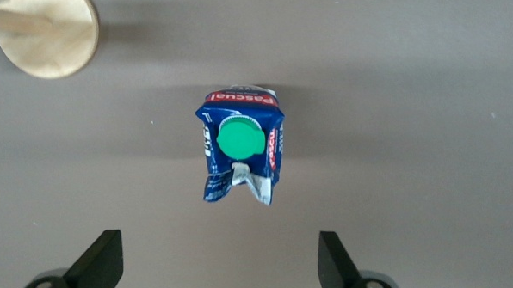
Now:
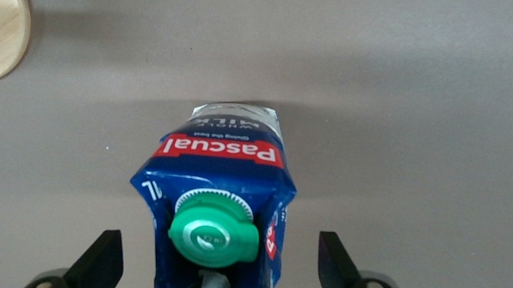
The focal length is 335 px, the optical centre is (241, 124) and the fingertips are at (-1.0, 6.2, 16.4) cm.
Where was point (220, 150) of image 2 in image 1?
[242, 98]
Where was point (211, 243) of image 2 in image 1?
[240, 142]
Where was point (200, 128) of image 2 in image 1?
[229, 90]
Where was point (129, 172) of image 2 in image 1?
[168, 140]
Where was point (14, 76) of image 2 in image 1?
[85, 72]
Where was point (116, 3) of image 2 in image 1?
[159, 17]
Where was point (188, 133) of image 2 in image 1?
[223, 92]
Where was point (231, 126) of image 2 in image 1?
[247, 89]
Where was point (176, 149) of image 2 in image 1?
[217, 98]
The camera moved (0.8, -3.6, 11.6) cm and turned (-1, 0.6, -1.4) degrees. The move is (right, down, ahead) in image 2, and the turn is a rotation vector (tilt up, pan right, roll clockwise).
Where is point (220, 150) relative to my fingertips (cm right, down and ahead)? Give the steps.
In image 1: (242, 98)
Lens distortion: small
With the camera's turn undone = (242, 98) rotated by (1, -0.6, 1.4) degrees = (239, 92)
Disparity in y = 92 - 150 = -58 px
Pixels from centre = 92 - 124 = -32 px
Depth = (focal length * move down - pixels from centre * move ahead) / disparity = (335 * (-3.6) - (-32) * 11.6) / (-58) = (-1206 - (-371.2)) / (-58) = -834.8 / (-58) = 14.4 cm
Right of the camera = (x - centre x) * depth / focal length = (220 - 241) * 14.4 / 335 = -0.9 cm
Down from the camera = (y - centre y) * depth / focal length = (150 - 124) * 14.4 / 335 = 1.1 cm
From the fingertips = (right, down, depth) - fingertips = (-0.9, 1.1, 14.4) - (-1.0, 6.2, 16.4) = (0.1, -5.1, -2.0) cm
Between the fingers? no
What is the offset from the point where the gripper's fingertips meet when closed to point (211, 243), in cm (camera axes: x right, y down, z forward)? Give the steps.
In image 1: (240, 142)
Lens distortion: small
With the camera's turn undone = (240, 142) rotated by (1, -0.6, 1.4) degrees = (236, 136)
Disparity in y = 136 - 243 = -107 px
Pixels from centre = 136 - 124 = 12 px
Depth = (focal length * move down - pixels from centre * move ahead) / disparity = (335 * (-3.6) - 12 * 11.6) / (-107) = (-1206 - 139.2) / (-107) = -1345.2 / (-107) = 12.6 cm
Right of the camera = (x - centre x) * depth / focal length = (211 - 241) * 12.6 / 335 = -1.1 cm
Down from the camera = (y - centre y) * depth / focal length = (243 - 124) * 12.6 / 335 = 4.5 cm
From the fingertips = (right, down, depth) - fingertips = (-1.1, 4.5, 12.6) - (-1.0, 6.2, 16.4) = (-0.1, -1.7, -3.8) cm
Between the fingers? no
